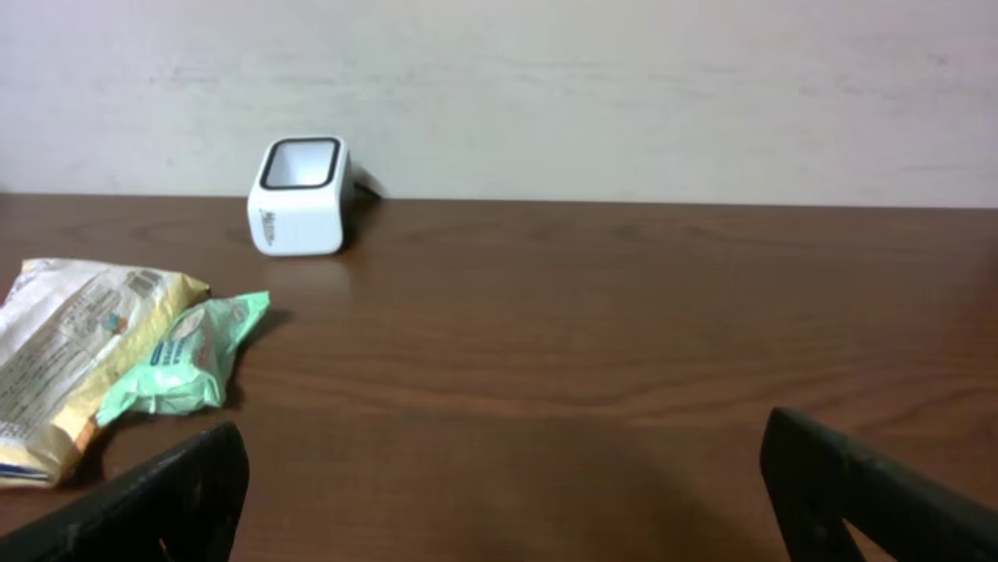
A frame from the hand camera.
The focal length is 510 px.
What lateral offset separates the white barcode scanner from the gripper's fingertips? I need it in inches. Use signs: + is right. -7.3
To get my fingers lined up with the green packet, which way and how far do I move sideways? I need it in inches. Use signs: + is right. -7.7
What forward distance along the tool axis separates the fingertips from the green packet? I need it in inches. 7.0
